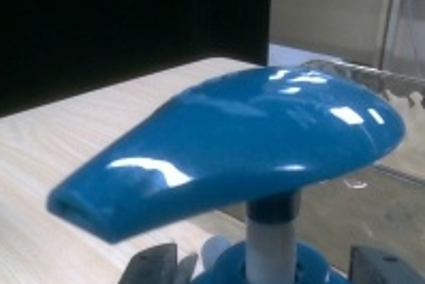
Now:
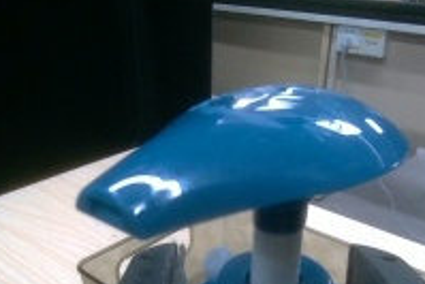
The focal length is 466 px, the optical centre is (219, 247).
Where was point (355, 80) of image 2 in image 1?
[421, 17]
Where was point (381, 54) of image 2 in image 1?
out of view
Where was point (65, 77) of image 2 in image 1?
[123, 14]
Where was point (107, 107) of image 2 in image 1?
[163, 48]
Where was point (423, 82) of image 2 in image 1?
out of view
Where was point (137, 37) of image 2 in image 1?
out of view
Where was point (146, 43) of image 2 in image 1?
out of view
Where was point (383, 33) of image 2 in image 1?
out of view
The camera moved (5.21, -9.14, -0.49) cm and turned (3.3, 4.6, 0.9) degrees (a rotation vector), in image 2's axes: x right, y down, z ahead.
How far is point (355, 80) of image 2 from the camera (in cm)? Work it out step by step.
Match in image 1: (421, 17)
Lens distortion: small
Corrected for the turn = (421, 17) rotated by (-3.3, -4.6, -0.9) degrees = (370, 53)
Parallax in y = 53 - 80 = -27 px
Pixels from centre = 53 - 247 = -194 px
Depth = (focal length · move down - pixels from centre · move ahead) / parallax = (466 · (-9.14) - (-194) · (-0.49)) / (-27) = (-4259.24 - 95.06) / (-27) = -4354.3 / (-27) = 161.3 cm
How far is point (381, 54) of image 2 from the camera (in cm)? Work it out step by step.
Match in image 1: out of view, so can't triangulate
Estimated depth ≈ 149.6 cm
